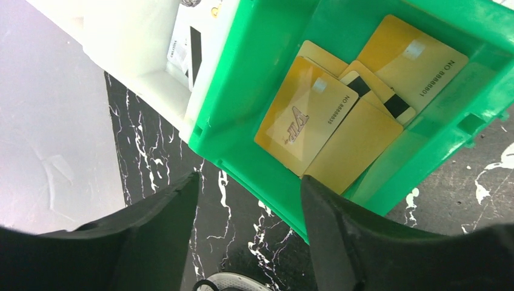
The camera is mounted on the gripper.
Is the card near <413, 62> positioned on the right or on the left of the white two-compartment bin near <122, 28>, as seen in the image?
=> right
Can you tell me whether moving the gripper 30 cm forward would leave its fingertips short of the white two-compartment bin near <122, 28>?
=> no
